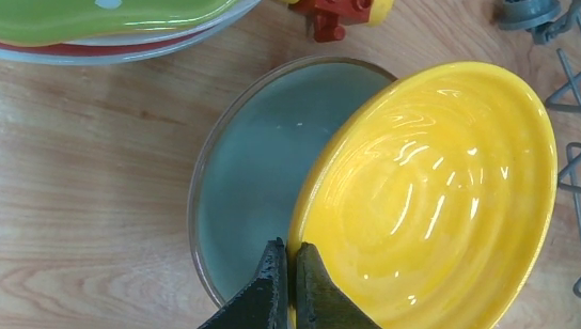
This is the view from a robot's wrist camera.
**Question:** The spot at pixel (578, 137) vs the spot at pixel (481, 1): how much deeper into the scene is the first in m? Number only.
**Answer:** 0.083

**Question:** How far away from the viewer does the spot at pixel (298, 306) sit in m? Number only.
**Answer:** 0.091

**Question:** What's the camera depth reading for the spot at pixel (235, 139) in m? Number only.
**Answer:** 0.169

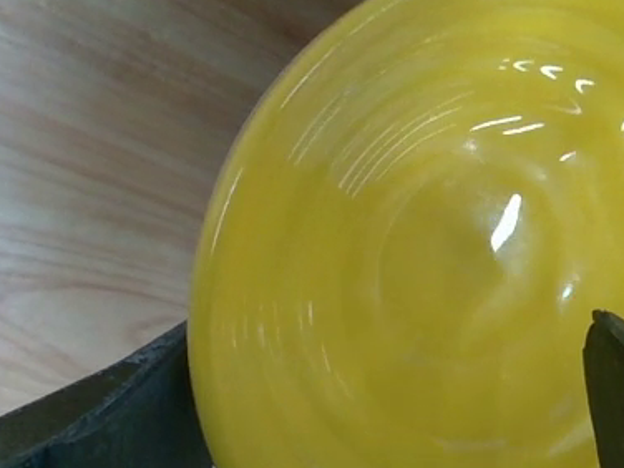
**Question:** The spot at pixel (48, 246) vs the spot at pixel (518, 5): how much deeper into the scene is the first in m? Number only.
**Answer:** 0.058

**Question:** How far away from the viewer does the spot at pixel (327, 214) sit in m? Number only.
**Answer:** 0.131

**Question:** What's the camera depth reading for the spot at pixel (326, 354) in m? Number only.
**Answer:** 0.136

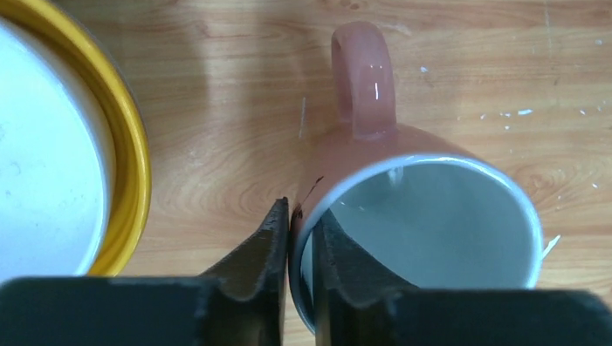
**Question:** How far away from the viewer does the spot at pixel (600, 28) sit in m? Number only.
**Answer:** 0.207

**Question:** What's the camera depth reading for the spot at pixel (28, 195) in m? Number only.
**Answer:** 0.150

